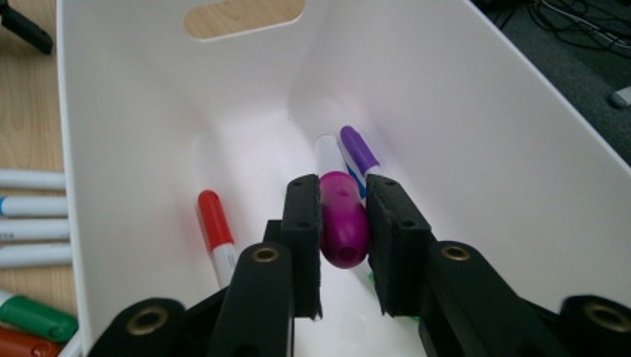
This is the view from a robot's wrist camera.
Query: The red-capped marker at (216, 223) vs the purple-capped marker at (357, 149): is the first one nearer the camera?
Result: yes
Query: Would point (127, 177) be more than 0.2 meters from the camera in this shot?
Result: no
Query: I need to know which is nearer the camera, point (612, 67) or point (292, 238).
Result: point (292, 238)
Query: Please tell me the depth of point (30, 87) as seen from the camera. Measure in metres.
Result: 0.302
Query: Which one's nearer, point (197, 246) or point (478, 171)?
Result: point (478, 171)
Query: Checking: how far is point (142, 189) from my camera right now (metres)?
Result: 0.160
